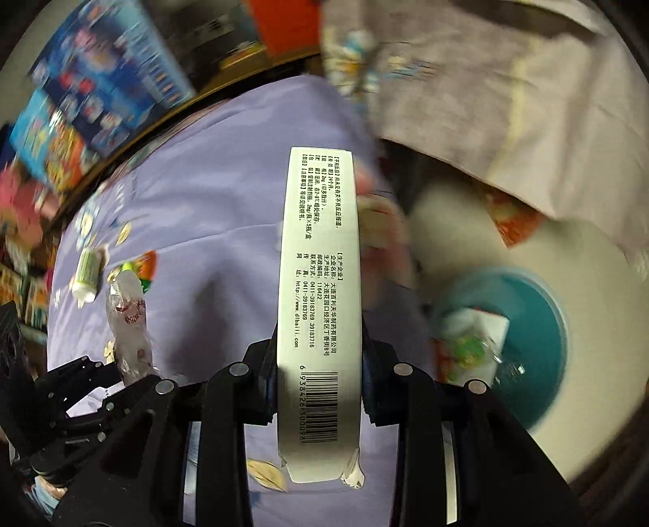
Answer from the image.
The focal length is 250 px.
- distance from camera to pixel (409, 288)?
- 215 millimetres
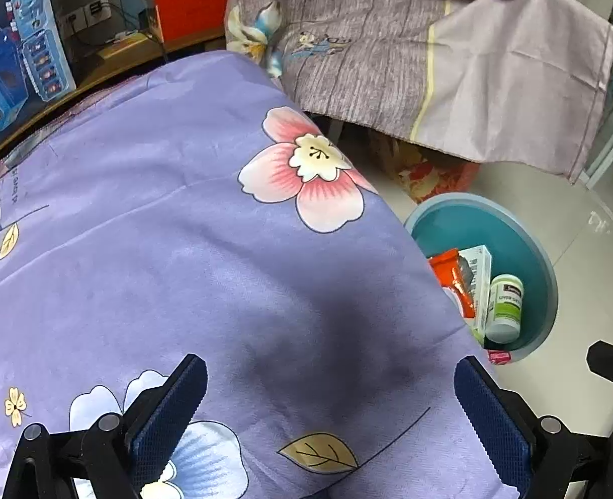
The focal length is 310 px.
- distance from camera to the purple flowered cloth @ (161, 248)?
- 262 millimetres
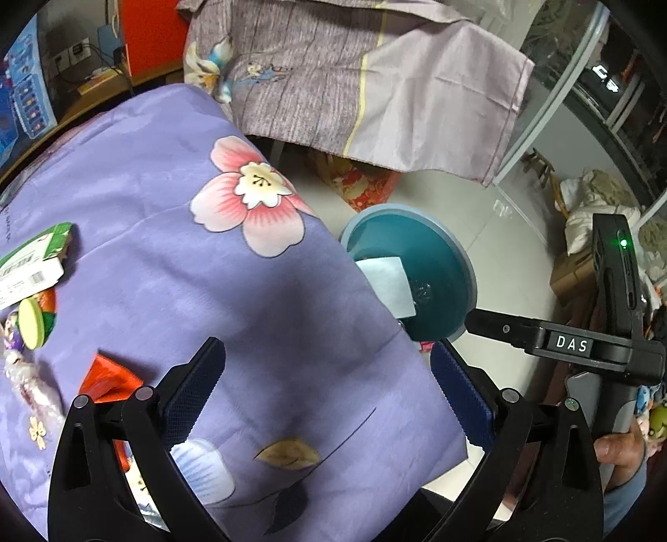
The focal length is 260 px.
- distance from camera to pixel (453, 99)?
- 436 millimetres
